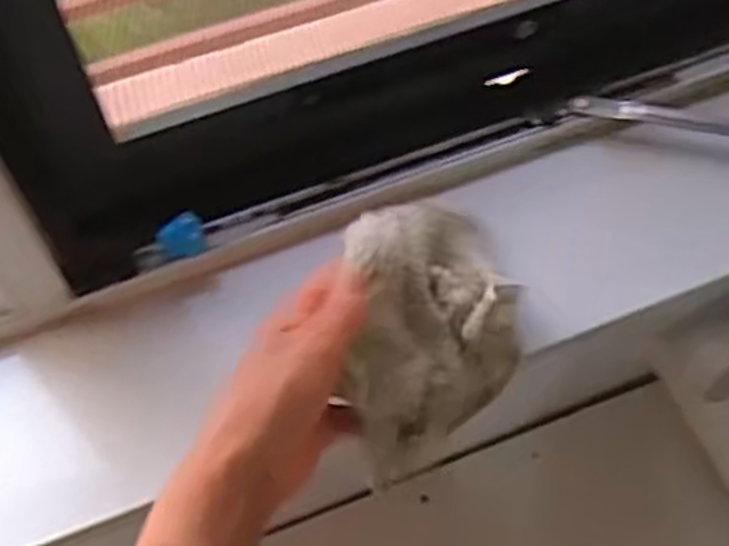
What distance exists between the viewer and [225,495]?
15.81 inches

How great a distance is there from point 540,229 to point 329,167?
33.7 centimetres

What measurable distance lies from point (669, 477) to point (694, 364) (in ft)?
0.295

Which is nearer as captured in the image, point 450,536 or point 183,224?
point 183,224

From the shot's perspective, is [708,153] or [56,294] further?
[708,153]

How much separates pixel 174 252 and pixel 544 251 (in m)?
0.445

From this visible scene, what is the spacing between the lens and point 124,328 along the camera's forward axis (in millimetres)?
636

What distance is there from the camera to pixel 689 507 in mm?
672

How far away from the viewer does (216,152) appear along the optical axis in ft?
1.954

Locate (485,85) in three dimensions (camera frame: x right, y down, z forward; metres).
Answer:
(0.084, -0.130, 0.647)

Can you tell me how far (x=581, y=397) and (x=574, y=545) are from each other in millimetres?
132

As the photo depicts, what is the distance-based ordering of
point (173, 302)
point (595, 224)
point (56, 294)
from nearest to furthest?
point (56, 294) < point (173, 302) < point (595, 224)

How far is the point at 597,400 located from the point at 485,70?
0.288m

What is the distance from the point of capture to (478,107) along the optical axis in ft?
2.147

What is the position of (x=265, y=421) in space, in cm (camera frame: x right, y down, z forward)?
(-4.4, 6.5, 41.3)

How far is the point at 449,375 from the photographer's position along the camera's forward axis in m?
0.527

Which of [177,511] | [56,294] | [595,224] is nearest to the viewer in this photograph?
[177,511]

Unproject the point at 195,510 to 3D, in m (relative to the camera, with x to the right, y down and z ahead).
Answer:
(-0.071, 0.100, 0.394)

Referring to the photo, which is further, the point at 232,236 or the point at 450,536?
the point at 450,536

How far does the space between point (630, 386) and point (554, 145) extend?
233 mm

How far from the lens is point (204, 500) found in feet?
1.298

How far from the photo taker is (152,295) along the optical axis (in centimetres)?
60.7

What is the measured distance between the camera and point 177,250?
0.576 m
